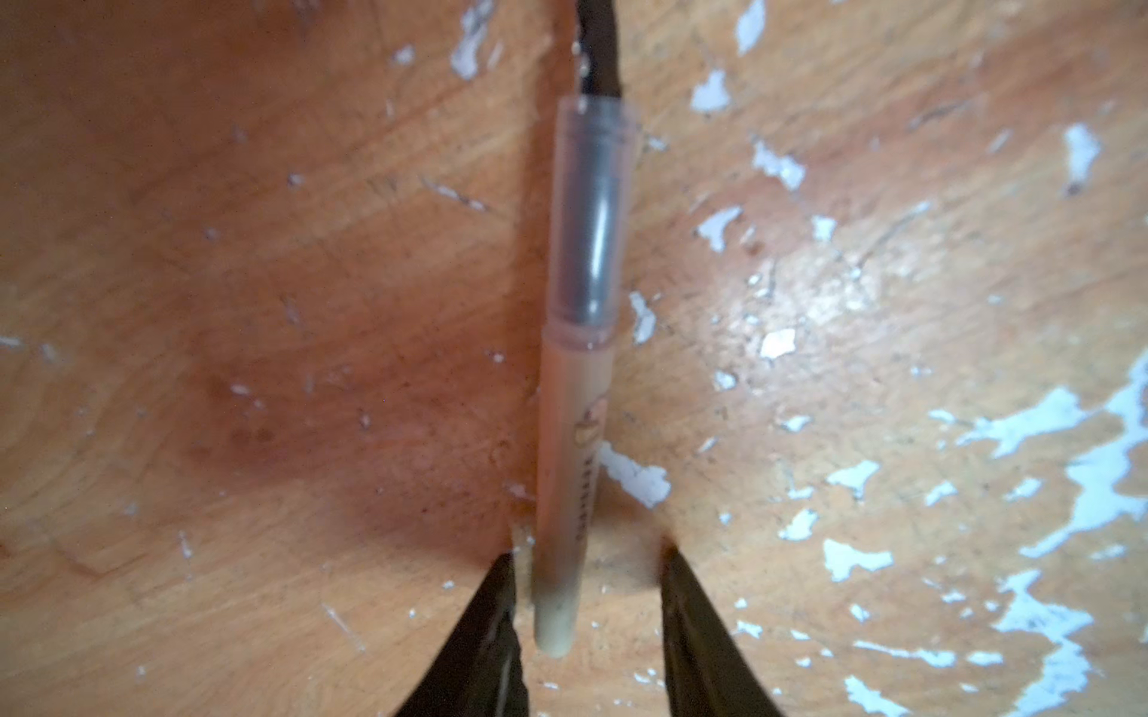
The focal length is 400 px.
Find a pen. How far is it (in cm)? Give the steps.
Position in the image: (592, 322)
Edge pixels: (544, 326), (614, 330)
Size in pixels = √((614 − 544)² + (330 − 326)²) = 70 px
Physical size ≈ 1.2 cm
Distance = focal length × physical size ÷ size in pixels = 400 × 1.2 ÷ 70 = 6.9 cm
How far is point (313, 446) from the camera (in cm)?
8.4
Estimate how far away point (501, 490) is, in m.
0.087
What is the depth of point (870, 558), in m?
0.093
